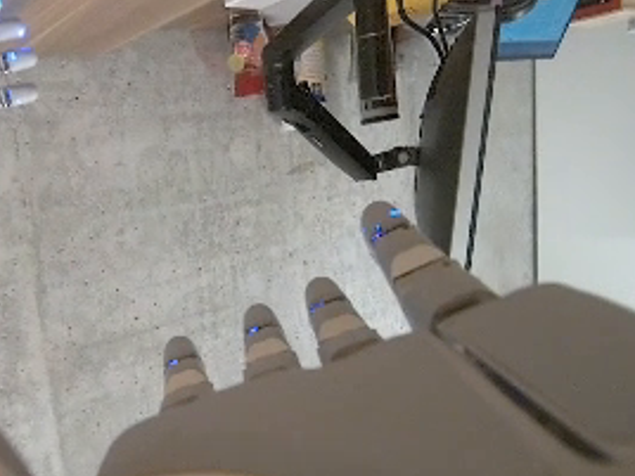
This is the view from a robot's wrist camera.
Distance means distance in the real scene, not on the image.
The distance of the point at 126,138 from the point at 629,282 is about 1.91 metres.
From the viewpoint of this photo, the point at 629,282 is 2.24 metres away.
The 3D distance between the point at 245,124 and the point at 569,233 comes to 1.56 metres.
